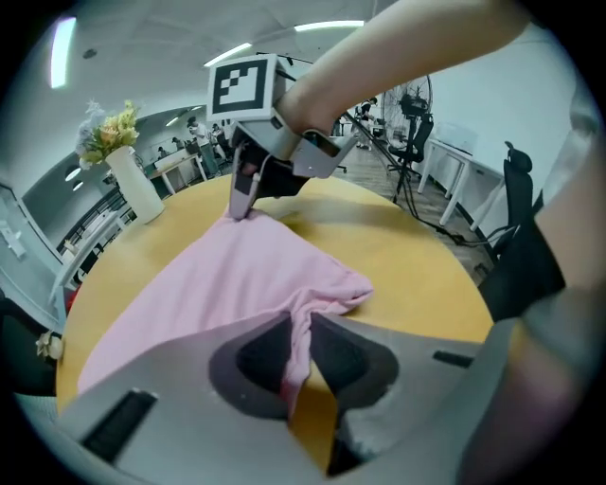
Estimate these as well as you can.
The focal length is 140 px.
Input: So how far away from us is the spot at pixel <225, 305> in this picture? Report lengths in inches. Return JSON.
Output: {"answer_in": 4.6}
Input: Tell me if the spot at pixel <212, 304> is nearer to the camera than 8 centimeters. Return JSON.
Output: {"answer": false}
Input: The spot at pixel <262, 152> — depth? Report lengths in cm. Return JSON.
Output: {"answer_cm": 13.2}
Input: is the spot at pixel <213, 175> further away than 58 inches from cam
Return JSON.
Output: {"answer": true}
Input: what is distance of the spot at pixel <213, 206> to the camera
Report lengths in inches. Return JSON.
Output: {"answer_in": 11.1}
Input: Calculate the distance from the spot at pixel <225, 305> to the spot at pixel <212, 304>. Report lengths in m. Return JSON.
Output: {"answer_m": 0.014}
